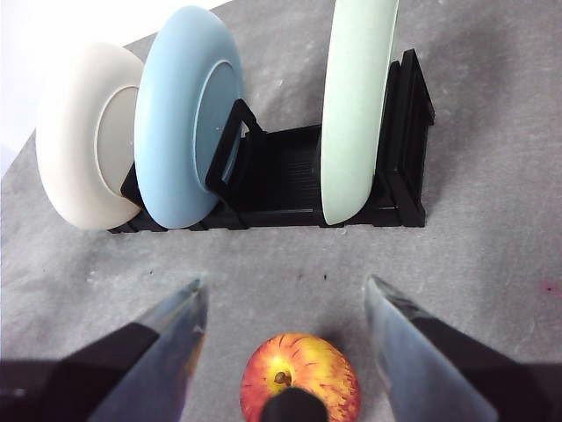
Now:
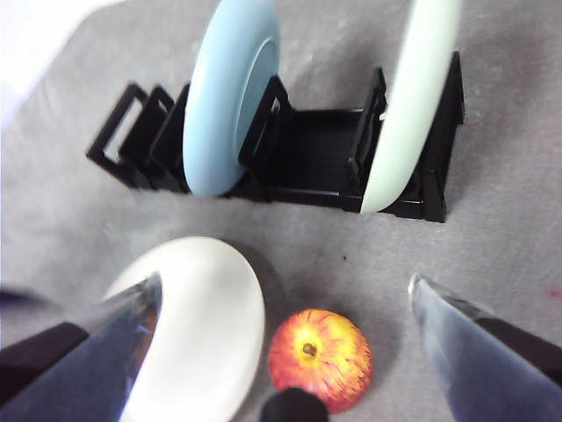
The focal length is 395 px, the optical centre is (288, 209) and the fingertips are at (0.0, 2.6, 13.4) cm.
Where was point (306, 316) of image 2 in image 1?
[277, 342]
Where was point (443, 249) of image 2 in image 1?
[426, 254]
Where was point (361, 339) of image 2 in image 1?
[340, 361]
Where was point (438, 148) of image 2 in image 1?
[401, 145]
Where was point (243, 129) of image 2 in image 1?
[207, 154]
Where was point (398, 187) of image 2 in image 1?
[360, 189]
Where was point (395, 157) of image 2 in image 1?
[342, 154]
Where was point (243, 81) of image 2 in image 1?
[195, 102]
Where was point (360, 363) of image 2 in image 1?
[339, 388]
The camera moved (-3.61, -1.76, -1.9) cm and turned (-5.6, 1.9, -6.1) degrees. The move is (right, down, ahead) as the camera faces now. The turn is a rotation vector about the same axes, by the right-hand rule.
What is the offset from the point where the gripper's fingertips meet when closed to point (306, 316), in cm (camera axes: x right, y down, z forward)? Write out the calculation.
Match in image 1: (277, 342)
Lens distortion: small
Corrected for the turn = (277, 342) rotated by (5.6, -1.9, 6.1) degrees = (253, 298)
Parallax in x = 253 − 306 = -53 px
Pixels from centre = 253 − 288 = -35 px
Depth = (focal length × move right − pixels from centre × move ahead) / parallax = (395 × (-3.61) − (-35) × (-1.9)) / (-53) = (-1425.95 − 66.5) / (-53) = -1492.45 / (-53) = 28.2 cm
Right of the camera = (x − centre x) × depth / focal length = (306 − 288) × 28.2 / 395 = 1.3 cm
Down from the camera = (y − centre y) × depth / focal length = (316 − 209) × 28.2 / 395 = 7.6 cm
From the fingertips = (right, down, depth) − fingertips = (1.3, 7.6, 28.2) − (0.0, 2.6, 13.4) = (1.3, 5.0, 14.8) cm
Between the fingers? no
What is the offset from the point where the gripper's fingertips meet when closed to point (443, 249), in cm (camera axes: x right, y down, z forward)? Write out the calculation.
Match in image 1: (426, 254)
Lens distortion: small
Corrected for the turn = (426, 254) rotated by (5.6, -1.9, 6.1) degrees = (407, 228)
Parallax in x = 407 − 443 = -36 px
Pixels from centre = 407 − 288 = 119 px
Depth = (focal length × move right − pixels from centre × move ahead) / parallax = (395 × (-3.61) − 119 × (-1.9)) / (-36) = (-1425.95 − (-226.1)) / (-36) = -1199.85 / (-36) = 33.3 cm
Right of the camera = (x − centre x) × depth / focal length = (443 − 288) × 33.3 / 395 = 13.1 cm
Down from the camera = (y − centre y) × depth / focal length = (249 − 209) × 33.3 / 395 = 3.4 cm
From the fingertips = (right, down, depth) − fingertips = (13.1, 3.4, 33.3) − (0.0, 2.6, 13.4) = (13.1, 0.8, 19.9) cm
Between the fingers? no
